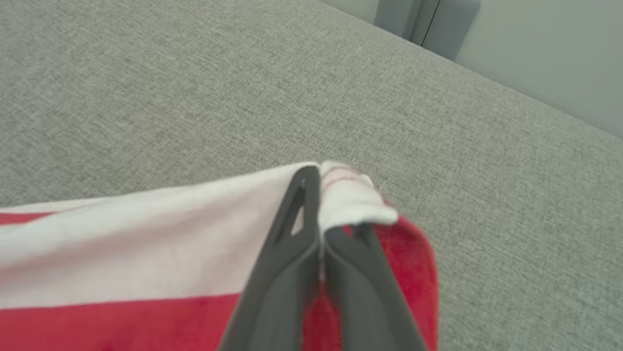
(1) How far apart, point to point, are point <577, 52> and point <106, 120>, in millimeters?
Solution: ~463 millimeters
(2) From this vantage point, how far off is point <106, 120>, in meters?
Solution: ~0.175 meters
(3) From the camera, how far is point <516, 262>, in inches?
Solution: ~6.4 inches
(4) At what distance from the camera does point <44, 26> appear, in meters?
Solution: ~0.199 meters
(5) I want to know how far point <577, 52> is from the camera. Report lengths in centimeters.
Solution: ~44.3 centimeters
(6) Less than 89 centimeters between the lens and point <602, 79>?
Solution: yes
